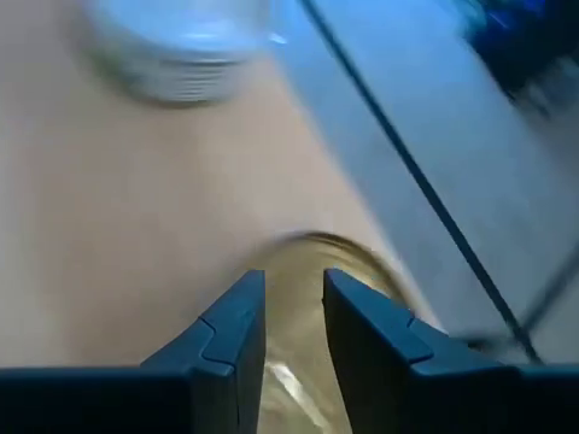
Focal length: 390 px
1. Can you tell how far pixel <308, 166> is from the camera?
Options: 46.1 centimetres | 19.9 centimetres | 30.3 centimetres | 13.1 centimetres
19.9 centimetres
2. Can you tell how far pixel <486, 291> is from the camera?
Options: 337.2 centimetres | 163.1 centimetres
163.1 centimetres
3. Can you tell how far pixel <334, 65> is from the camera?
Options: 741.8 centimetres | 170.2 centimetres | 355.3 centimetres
170.2 centimetres
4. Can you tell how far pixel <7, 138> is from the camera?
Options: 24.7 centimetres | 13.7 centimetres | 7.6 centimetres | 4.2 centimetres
13.7 centimetres
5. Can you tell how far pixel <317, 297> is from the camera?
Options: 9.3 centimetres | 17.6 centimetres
17.6 centimetres
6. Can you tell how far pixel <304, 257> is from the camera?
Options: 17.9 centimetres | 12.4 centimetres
17.9 centimetres
